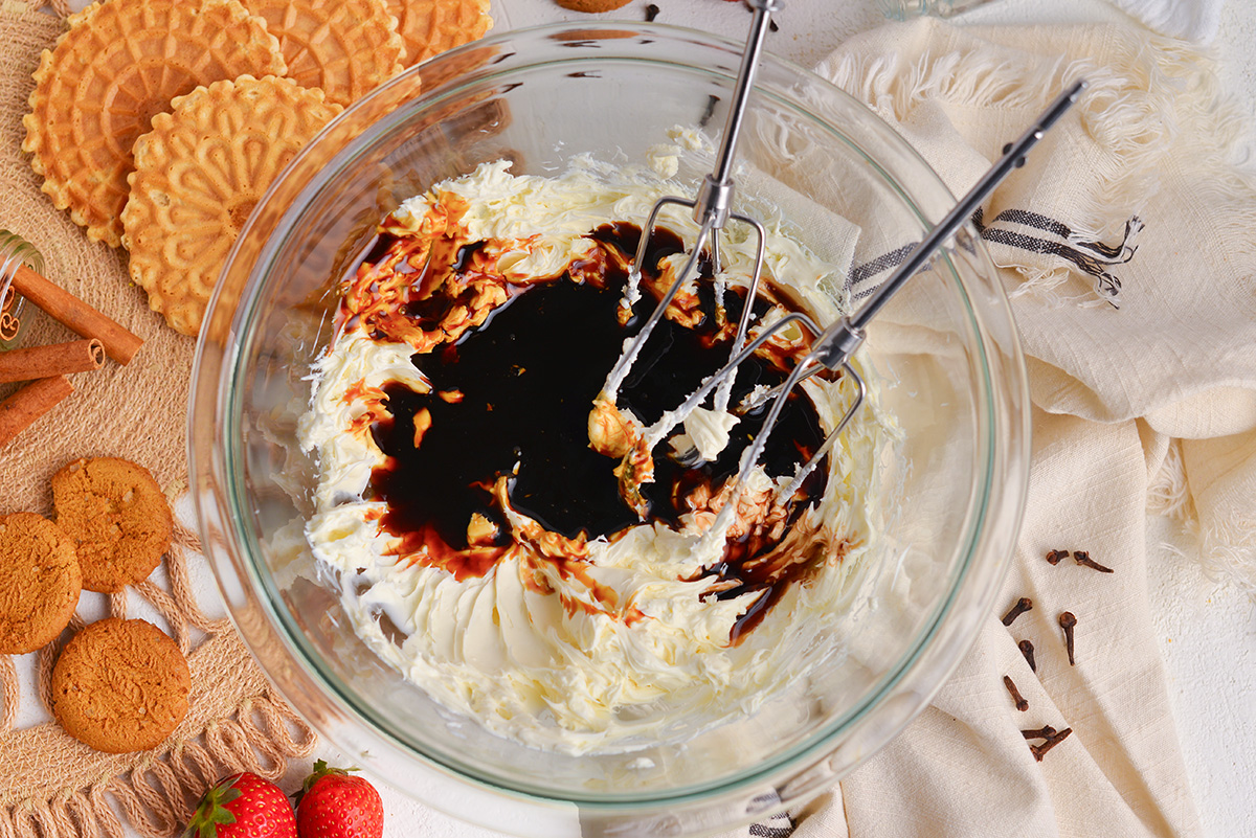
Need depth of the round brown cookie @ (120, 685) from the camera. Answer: about 45.7 centimeters
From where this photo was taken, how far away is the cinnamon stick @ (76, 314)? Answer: about 45.6 centimeters
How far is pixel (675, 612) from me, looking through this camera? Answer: about 43.6 centimeters
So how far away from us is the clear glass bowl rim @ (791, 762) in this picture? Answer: about 40.5 centimeters
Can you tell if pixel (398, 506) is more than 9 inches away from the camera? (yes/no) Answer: yes
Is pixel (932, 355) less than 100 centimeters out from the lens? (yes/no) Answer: yes
